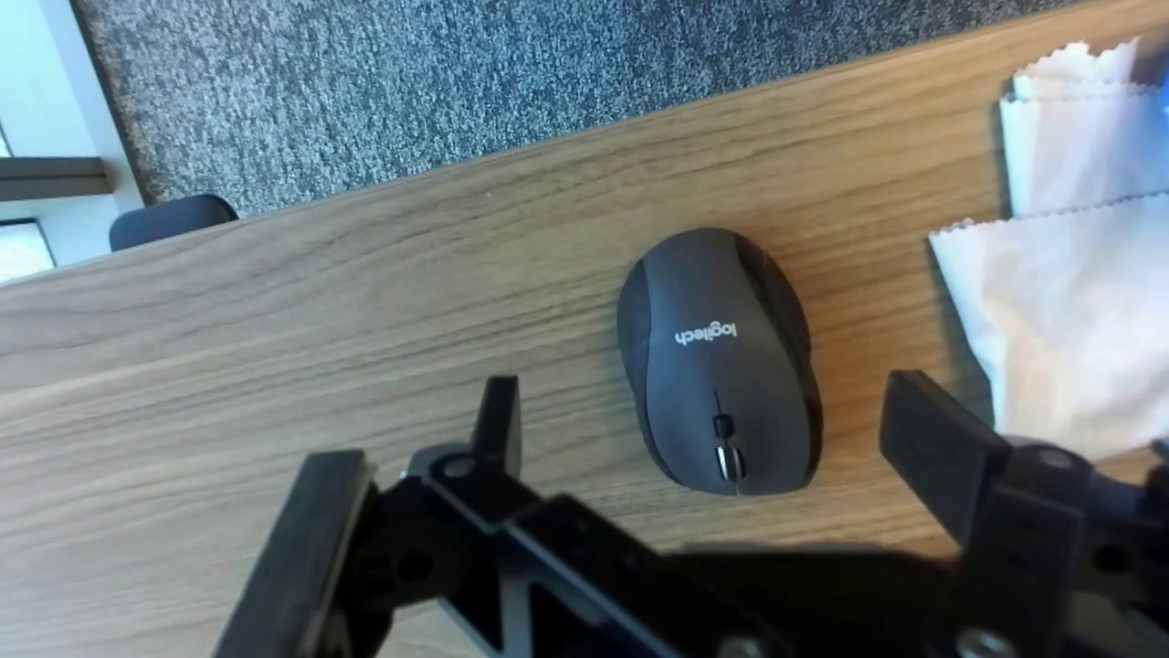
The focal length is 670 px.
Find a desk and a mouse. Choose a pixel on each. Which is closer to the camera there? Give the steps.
Desk: pixel (228, 347), depth ~ 30.0 cm
Mouse: pixel (703, 366), depth ~ 22.3 cm
Compare the depths: 22.3 < 30.0
Closer: mouse
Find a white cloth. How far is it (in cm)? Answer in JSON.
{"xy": [1087, 320], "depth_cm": 22.5}
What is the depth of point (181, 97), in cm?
104.1
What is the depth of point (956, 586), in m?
0.077
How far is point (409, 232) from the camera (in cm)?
27.2
